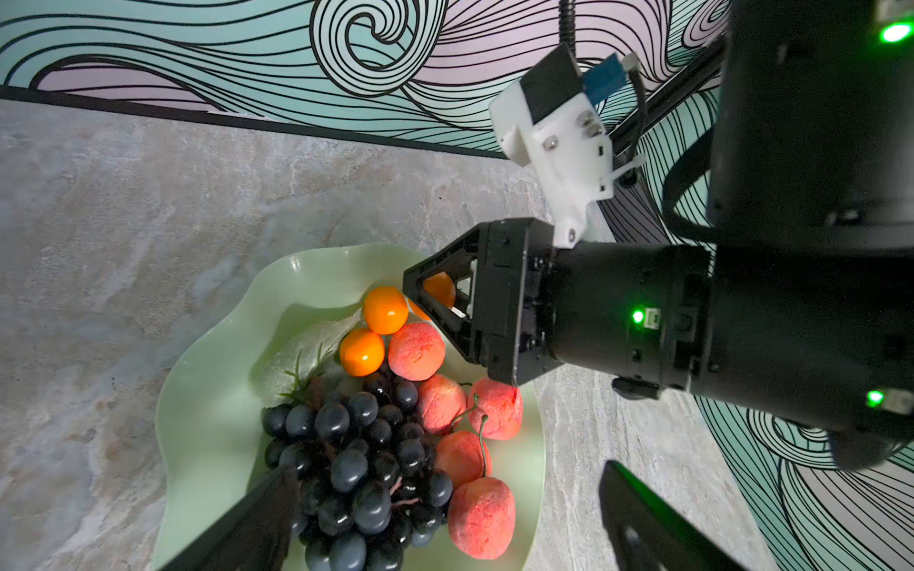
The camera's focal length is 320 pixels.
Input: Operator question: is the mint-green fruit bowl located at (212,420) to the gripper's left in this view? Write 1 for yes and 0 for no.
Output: 1
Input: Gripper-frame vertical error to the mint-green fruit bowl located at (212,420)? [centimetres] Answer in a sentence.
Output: The gripper should go 2.8 centimetres down.
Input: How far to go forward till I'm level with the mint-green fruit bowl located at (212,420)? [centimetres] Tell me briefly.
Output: Around 4.9 centimetres to go.
